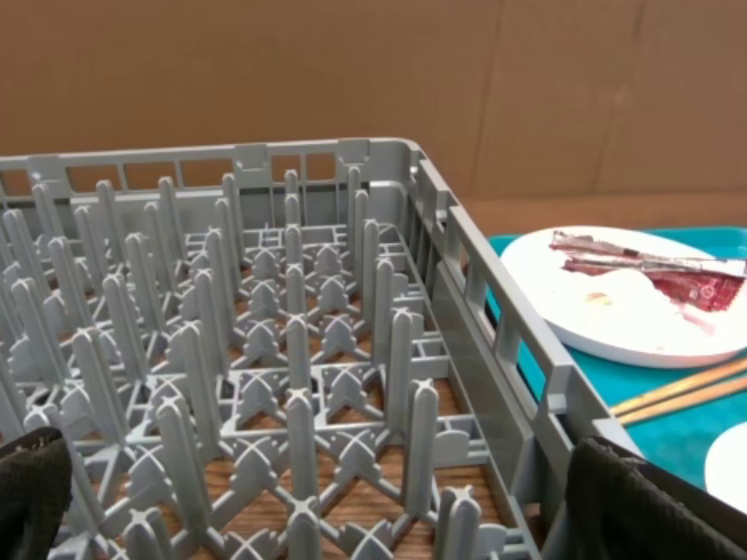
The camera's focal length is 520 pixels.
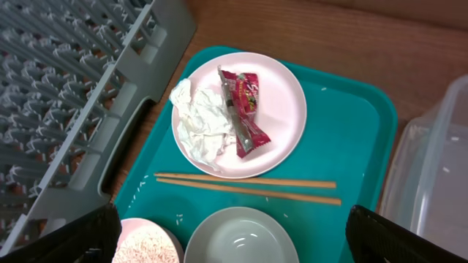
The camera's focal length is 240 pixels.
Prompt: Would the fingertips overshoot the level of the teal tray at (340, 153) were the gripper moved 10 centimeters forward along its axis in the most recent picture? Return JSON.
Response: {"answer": false}

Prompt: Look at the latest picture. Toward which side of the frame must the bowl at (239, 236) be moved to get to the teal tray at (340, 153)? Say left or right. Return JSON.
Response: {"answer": "right"}

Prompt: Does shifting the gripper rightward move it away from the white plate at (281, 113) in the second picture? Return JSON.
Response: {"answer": false}

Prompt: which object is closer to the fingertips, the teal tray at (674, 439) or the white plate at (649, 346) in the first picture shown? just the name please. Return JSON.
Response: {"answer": "teal tray"}

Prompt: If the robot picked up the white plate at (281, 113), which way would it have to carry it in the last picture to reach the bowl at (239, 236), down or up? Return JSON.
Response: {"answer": "down"}

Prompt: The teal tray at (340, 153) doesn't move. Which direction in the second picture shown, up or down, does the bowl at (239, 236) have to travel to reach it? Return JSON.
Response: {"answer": "up"}

